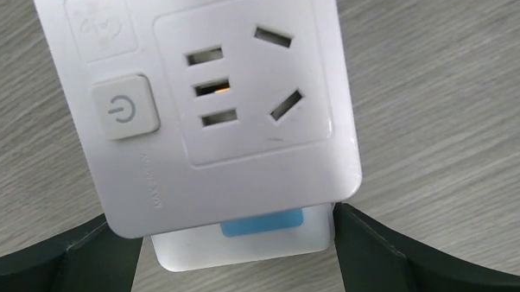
Which way in the image should the button at (138, 126) be dragged so it ends up nearer the socket, right or left?
Answer:
right
Trimming one side off the image so that the button at (138, 126) stays in, which side goes, the left or right?
Answer:
right
If you rotated this photo by 180 degrees, would the socket be the lower of the two, compared with the button at (138, 126)?
Answer:
yes
Compared with the socket, does the button at (138, 126) have more room between it and the photo's top edge?
Answer:
yes
